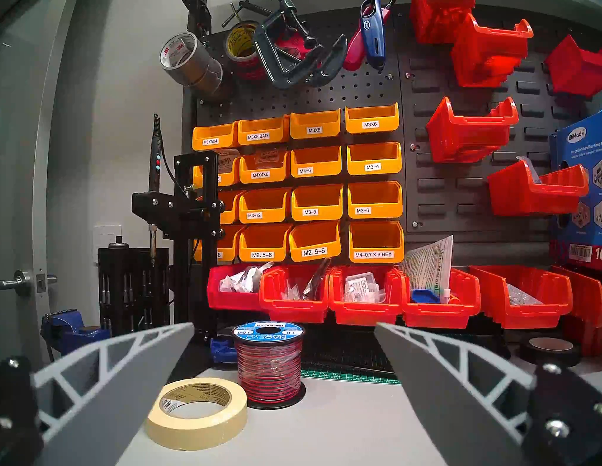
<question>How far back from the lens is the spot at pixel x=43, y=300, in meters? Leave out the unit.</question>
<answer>0.740</answer>
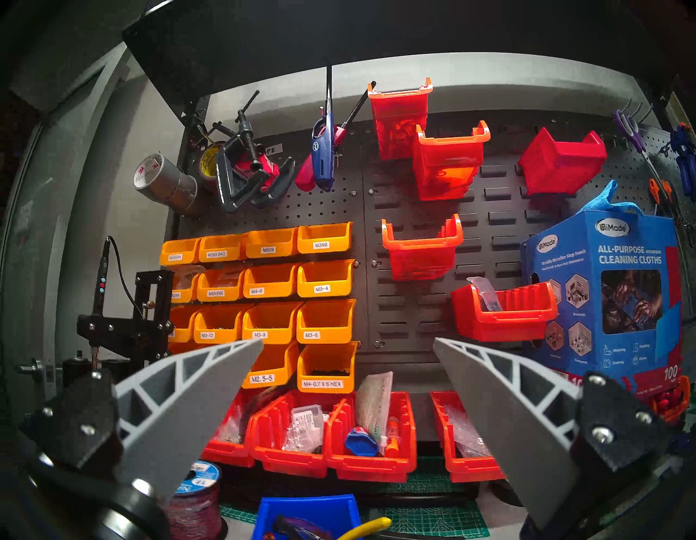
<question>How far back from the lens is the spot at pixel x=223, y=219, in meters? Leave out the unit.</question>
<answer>0.594</answer>
